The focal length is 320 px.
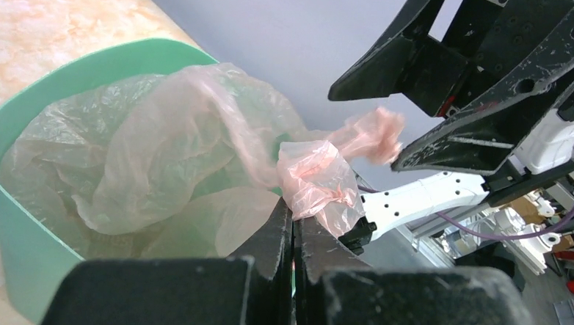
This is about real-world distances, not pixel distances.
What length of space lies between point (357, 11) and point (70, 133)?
0.599m

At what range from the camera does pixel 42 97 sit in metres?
0.198

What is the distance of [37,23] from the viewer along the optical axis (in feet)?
1.724

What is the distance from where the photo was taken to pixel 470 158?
20.5cm

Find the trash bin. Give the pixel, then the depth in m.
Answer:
[23, 116], 0.188 m

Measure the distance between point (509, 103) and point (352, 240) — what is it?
1.093ft

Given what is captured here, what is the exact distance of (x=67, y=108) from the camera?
21.2 centimetres

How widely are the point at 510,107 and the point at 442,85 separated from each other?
5.5cm

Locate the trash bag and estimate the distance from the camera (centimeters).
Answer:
(318, 180), 12.7 centimeters

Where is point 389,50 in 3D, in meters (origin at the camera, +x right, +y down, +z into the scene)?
(0.074, -0.081, 0.226)

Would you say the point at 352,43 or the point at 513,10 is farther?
the point at 352,43

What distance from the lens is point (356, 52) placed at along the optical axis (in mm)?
687

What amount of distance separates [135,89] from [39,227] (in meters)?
0.113

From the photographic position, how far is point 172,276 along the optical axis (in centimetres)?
3.4

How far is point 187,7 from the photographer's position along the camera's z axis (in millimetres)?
789

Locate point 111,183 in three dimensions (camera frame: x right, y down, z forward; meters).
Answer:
(-0.111, 0.013, 0.203)

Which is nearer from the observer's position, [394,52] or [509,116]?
[509,116]

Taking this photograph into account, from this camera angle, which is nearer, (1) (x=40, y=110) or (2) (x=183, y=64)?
(1) (x=40, y=110)

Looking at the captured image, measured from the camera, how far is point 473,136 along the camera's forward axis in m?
0.190
